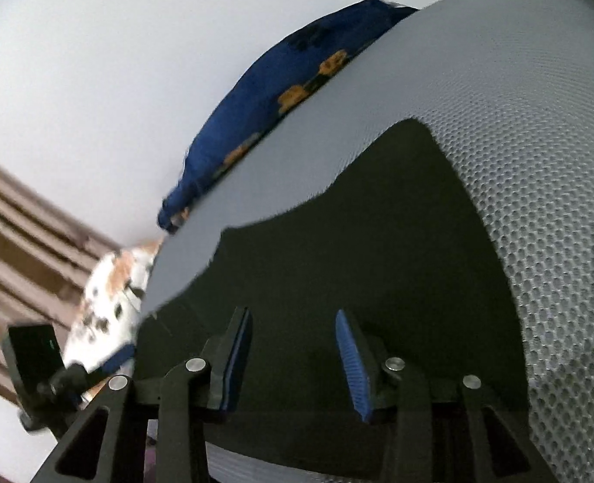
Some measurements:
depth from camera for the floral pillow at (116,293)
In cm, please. I'd say 73.0 centimeters.
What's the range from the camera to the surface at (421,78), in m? The depth is 0.219 meters.
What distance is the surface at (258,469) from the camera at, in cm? Close to 13.7 centimeters.
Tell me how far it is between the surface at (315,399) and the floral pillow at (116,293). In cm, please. The distance is about 86.3 centimeters.
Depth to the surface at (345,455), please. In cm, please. That's 9.7 centimeters.
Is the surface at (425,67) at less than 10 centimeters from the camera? nope
